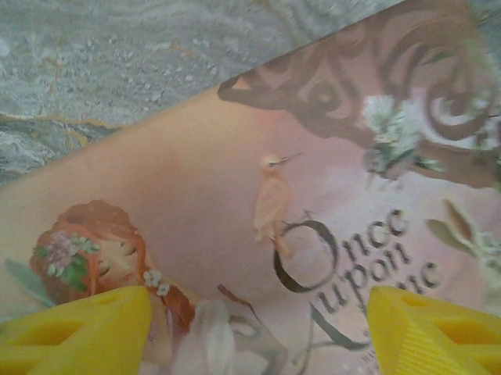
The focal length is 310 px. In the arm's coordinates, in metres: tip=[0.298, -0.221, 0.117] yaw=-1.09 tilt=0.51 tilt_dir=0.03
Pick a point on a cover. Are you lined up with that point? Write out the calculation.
Cover: pixel (235, 195)
Spot straight below the gripper: (247, 286)
Error right in the image ≈ -0.005 m
Error up in the image ≈ 0.032 m
Image right, in the arm's axes = (cos(yaw), sin(yaw)) = (cos(-1.09), sin(-1.09)) = (0.462, -0.887)
Image up, in the arm's axes = (-sin(yaw), cos(yaw)) = (0.887, 0.462)
Move = error right × image right + error up × image up = -0.005 × (0.462, -0.887) + 0.032 × (0.887, 0.462) = (0.026, 0.019) m
New position = tip + move = (0.298, -0.221) + (0.026, 0.019) = (0.324, -0.202) m
Distance to move = √(0.026² + 0.019²) = 0.032 m
Lined up (within 0.02 m)? 0.032 ≥ 0.02, so no
